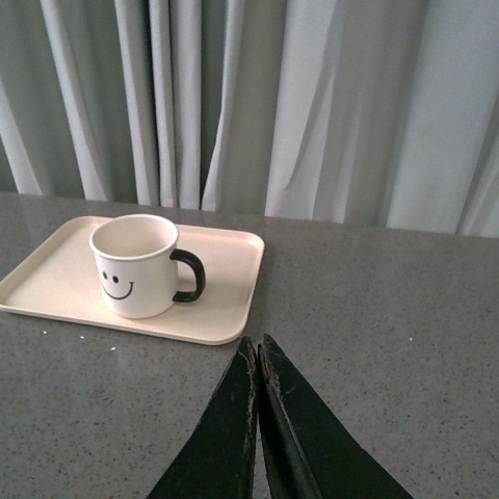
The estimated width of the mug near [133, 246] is 10 cm.
